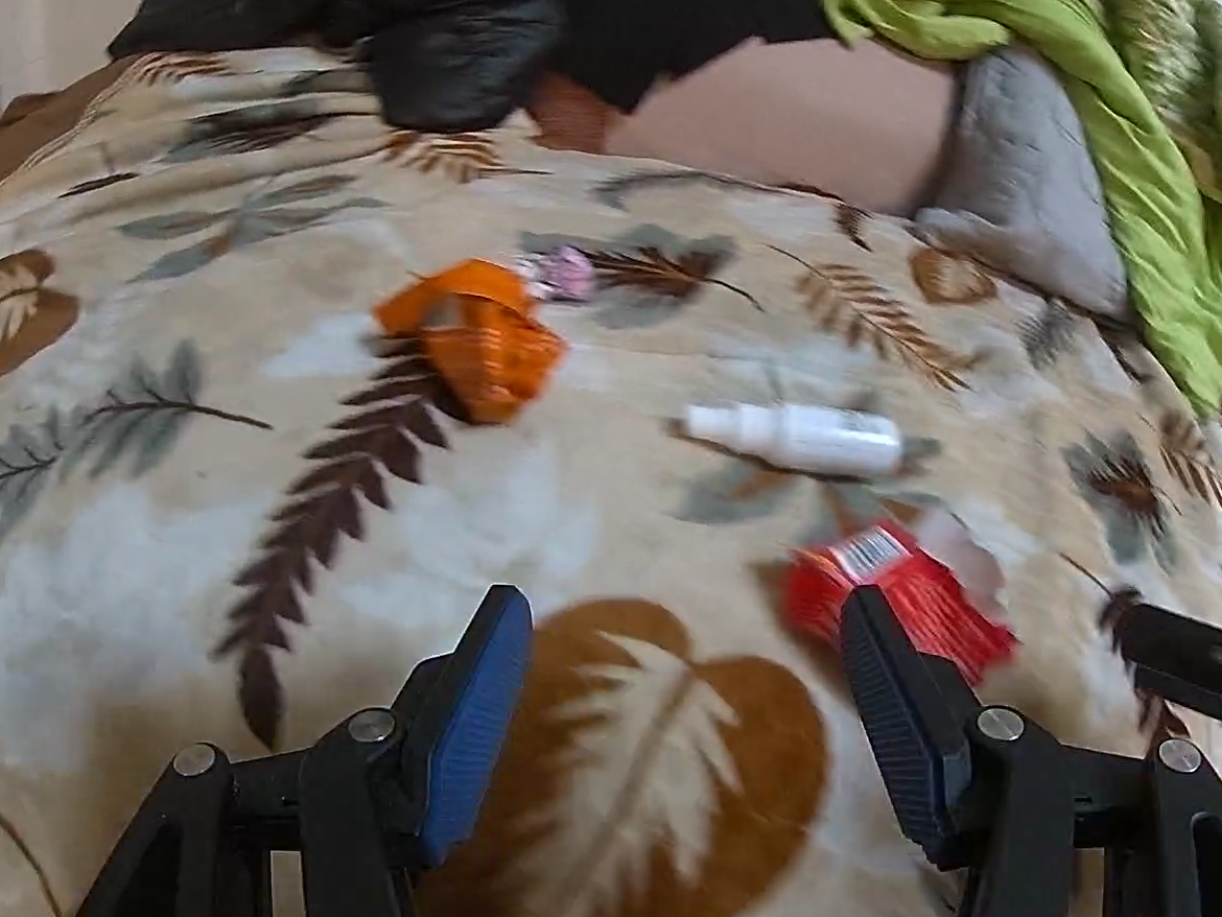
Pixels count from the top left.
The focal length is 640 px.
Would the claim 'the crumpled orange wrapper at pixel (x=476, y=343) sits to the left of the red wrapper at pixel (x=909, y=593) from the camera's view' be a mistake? no
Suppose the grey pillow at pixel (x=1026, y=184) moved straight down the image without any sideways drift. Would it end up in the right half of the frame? yes
